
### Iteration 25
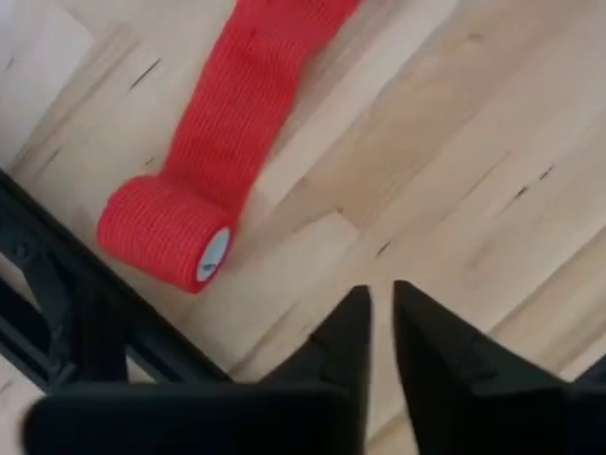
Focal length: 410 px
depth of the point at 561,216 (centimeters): 19.8
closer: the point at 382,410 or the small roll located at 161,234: small roll located at 161,234
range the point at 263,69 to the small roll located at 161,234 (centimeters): 9.7

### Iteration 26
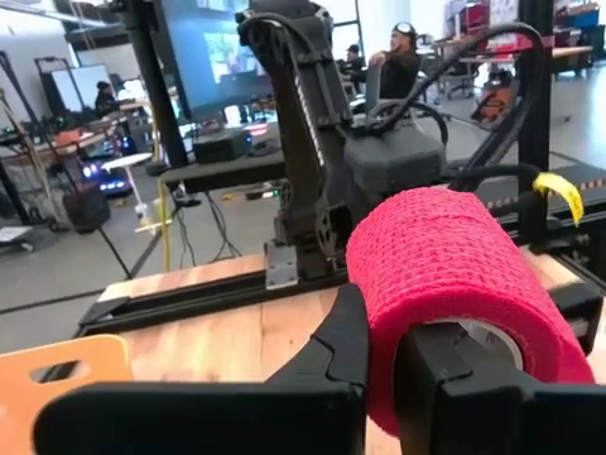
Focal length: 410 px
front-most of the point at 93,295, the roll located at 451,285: roll located at 451,285
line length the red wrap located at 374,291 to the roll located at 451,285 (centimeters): 1.7

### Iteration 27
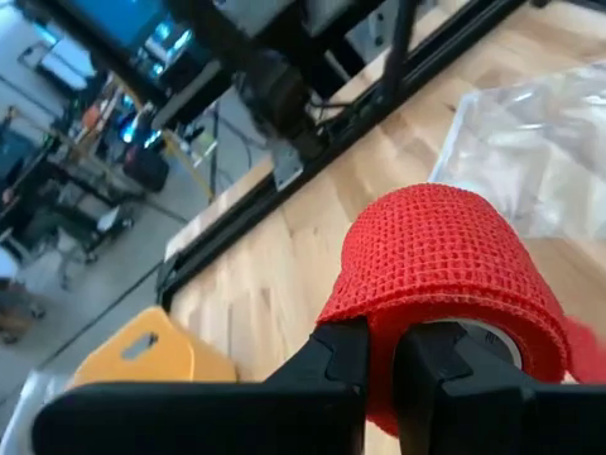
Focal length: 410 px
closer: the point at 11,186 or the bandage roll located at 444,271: bandage roll located at 444,271
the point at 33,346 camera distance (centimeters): 412.1
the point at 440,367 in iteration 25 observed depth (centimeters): 6.3
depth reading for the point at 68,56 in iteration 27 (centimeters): 466.7

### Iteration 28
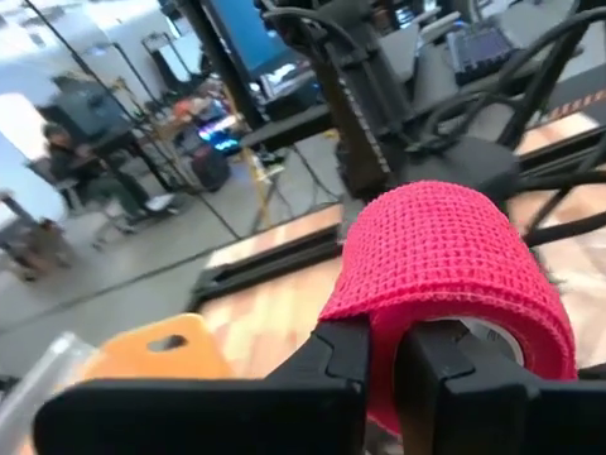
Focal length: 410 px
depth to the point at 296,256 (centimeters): 72.1
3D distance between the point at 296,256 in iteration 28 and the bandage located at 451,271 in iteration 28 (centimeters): 64.5
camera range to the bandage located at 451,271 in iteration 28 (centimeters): 7.9
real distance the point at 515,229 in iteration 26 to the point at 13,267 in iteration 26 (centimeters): 380.4
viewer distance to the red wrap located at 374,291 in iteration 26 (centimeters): 8.6
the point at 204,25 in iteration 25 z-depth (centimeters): 21.8
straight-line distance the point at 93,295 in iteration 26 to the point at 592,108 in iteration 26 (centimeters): 496.3
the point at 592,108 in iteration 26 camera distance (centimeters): 412.0
